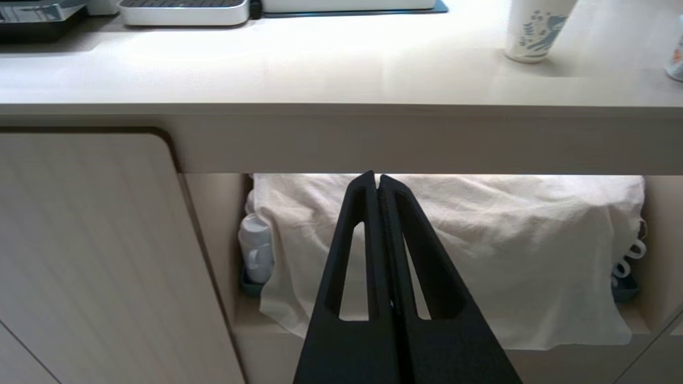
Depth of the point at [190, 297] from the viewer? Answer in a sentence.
In this image, the depth of the point at [190, 297] is roughly 71.7 cm.
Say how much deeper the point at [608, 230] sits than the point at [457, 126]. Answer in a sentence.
Behind the point at [457, 126], at a greater camera distance, sits the point at [608, 230], by 27.0 cm.
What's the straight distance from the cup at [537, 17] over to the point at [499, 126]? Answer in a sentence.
The straight-line distance between the cup at [537, 17] and the point at [499, 126] is 14.8 cm.
